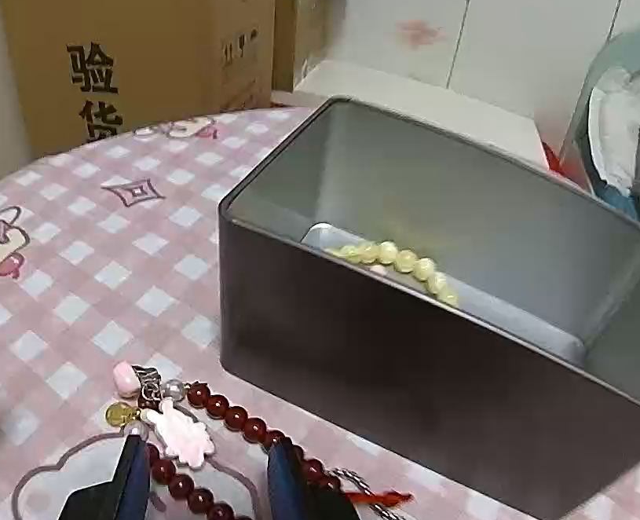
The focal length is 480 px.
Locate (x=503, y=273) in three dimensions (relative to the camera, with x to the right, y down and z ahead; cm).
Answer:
(8.1, 0.4, 20.3)

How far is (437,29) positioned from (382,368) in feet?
4.28

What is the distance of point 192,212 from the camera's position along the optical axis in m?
0.23

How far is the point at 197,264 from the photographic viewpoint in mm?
200

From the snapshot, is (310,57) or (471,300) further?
(310,57)

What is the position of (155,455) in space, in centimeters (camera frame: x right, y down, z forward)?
(-4.9, 6.0, 13.4)

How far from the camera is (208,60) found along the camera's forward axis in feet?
2.36

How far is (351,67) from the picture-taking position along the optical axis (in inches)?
51.13

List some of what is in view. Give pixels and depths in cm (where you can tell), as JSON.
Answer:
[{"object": "pink checked tablecloth", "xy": [20, 322], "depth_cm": 16.2}, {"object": "grey metal box", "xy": [436, 385], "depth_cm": 12.5}, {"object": "dark red bead bracelet", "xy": [208, 503]}, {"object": "pale yellow bead bracelet", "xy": [404, 267]}]

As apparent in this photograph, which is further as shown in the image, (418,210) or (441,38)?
(441,38)

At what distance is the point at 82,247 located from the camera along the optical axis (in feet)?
0.65

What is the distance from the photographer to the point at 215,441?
0.472 ft

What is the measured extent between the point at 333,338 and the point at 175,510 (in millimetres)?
68

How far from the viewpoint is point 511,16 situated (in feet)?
3.66

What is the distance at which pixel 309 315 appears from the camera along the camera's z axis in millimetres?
130

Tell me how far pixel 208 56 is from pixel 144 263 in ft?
2.04

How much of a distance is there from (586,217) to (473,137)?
974 millimetres

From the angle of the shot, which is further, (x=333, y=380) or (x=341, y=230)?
(x=341, y=230)
